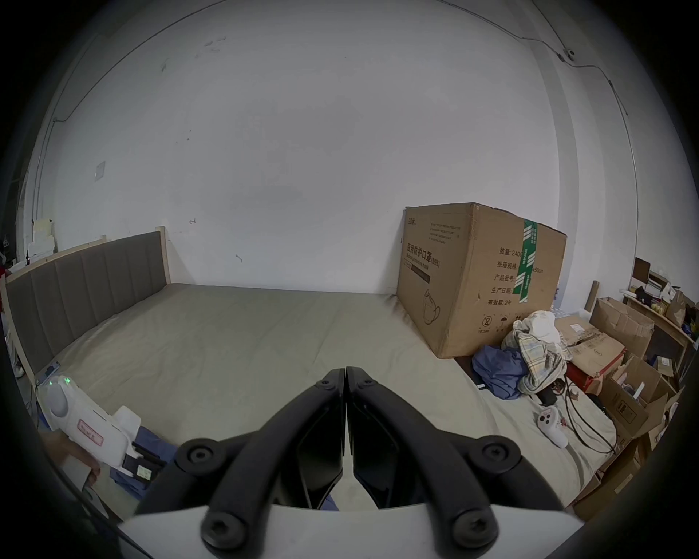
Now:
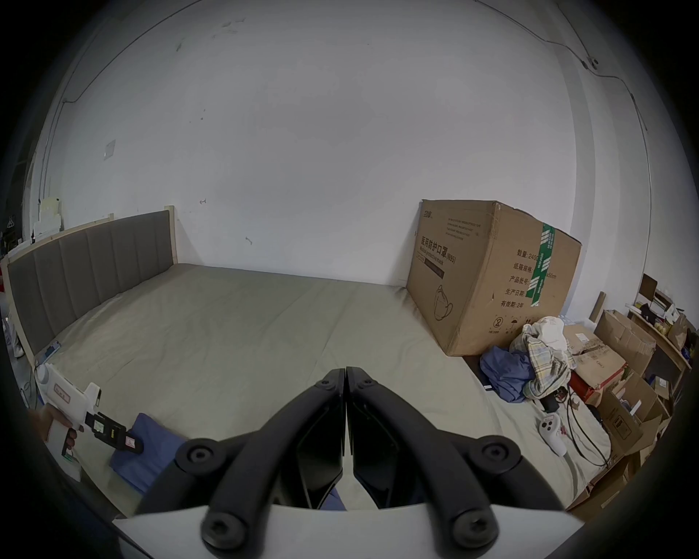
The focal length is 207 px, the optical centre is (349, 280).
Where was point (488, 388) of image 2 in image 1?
[482, 387]
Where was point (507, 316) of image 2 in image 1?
[496, 314]
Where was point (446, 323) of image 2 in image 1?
[436, 326]
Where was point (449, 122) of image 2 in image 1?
[427, 129]
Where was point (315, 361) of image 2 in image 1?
[307, 371]
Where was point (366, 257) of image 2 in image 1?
[355, 267]
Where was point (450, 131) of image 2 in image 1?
[429, 138]
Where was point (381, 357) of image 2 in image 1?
[372, 364]
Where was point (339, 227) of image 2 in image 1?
[326, 240]
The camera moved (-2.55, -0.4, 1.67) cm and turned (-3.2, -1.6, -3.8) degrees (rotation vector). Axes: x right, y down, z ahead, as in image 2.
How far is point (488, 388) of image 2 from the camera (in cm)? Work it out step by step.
Match in image 1: (482, 387)
Lens distortion: too large to triangulate
Depth: about 45.4 cm
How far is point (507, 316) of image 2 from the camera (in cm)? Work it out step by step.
Match in image 1: (496, 314)
Lens distortion: too large to triangulate
Depth: about 54.8 cm
